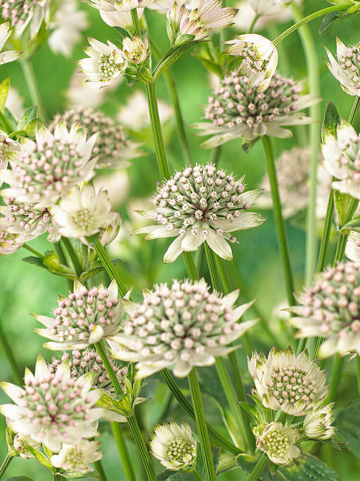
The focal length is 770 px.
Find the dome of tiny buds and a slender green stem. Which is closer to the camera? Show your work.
Dome of tiny buds: at (179, 328), depth ≈ 15.8 cm
Slender green stem: at (279, 219), depth ≈ 20.8 cm
Depths: 15.8 < 20.8
Closer to the camera: dome of tiny buds
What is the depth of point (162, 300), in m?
0.165
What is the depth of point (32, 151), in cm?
17.0
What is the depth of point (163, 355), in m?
0.159
